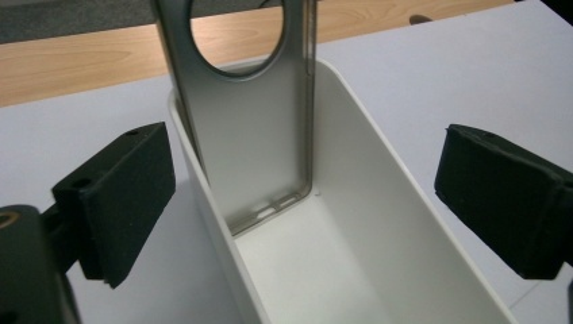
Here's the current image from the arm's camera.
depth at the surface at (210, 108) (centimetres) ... 15
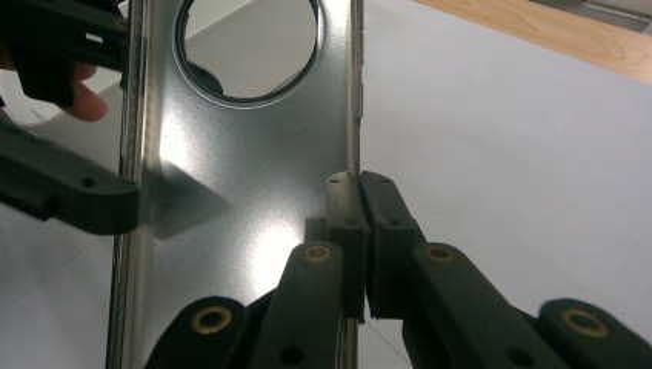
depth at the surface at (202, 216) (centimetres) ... 10
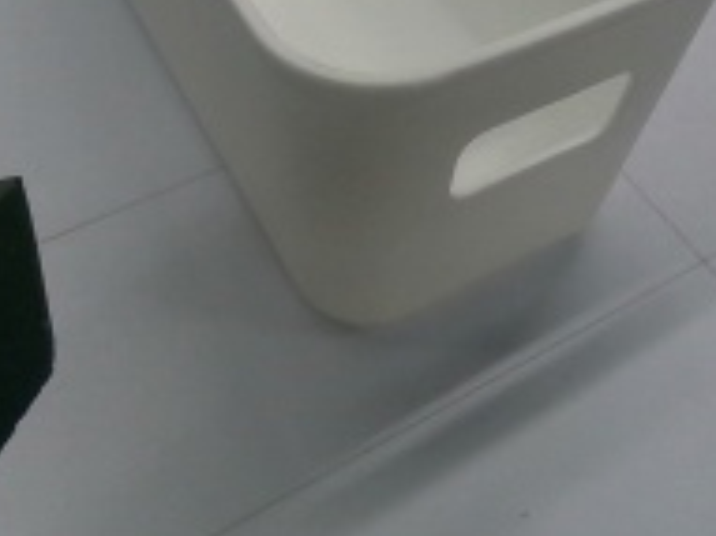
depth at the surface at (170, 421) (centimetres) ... 19
